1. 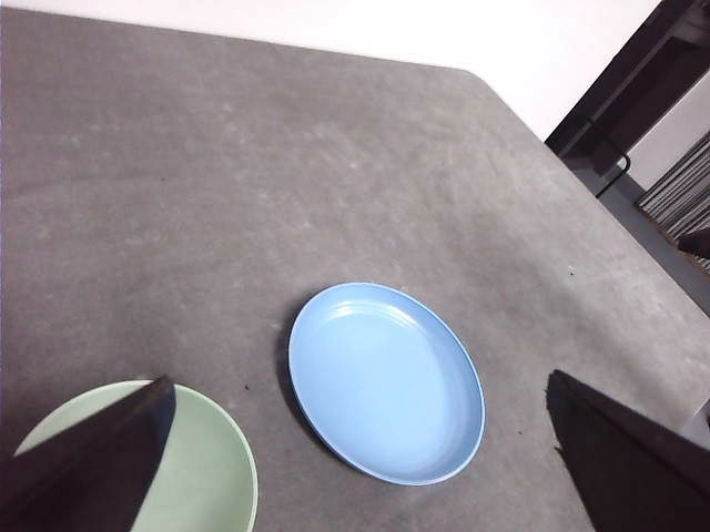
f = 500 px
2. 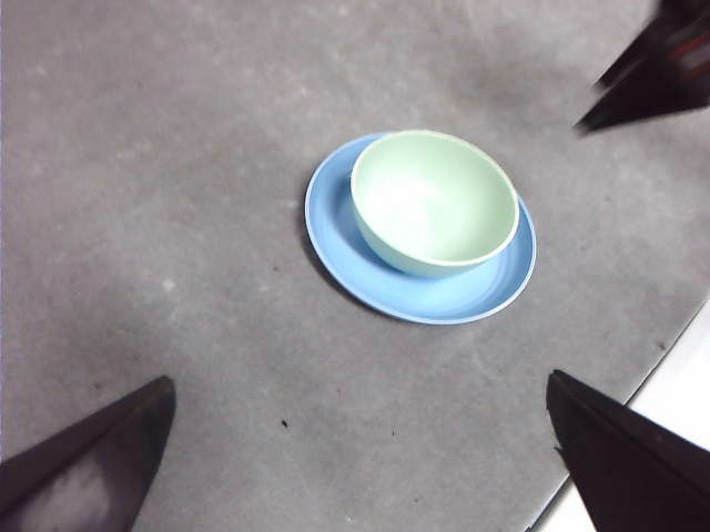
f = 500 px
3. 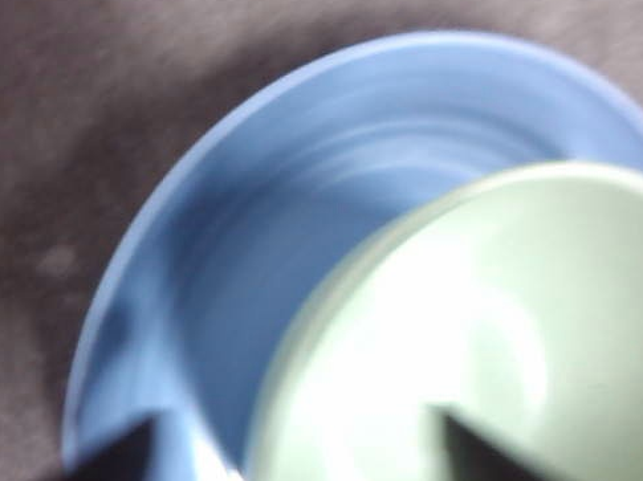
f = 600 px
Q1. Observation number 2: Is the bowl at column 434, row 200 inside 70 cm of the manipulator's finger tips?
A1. Yes.

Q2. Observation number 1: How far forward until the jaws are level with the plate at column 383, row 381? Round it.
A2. Measured along the approach axis, the fingertips are short of the plate at column 383, row 381 by 30 cm.

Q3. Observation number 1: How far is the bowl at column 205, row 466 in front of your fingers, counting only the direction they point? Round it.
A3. The remaining forward travel before the fingers are even with the bowl at column 205, row 466 is 18 cm.

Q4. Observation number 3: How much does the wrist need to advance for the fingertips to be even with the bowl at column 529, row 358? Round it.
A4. Ignoring sideways offset, the bowl at column 529, row 358 is ahead of the fingertips along the gripper's pointing direction by 5 cm.

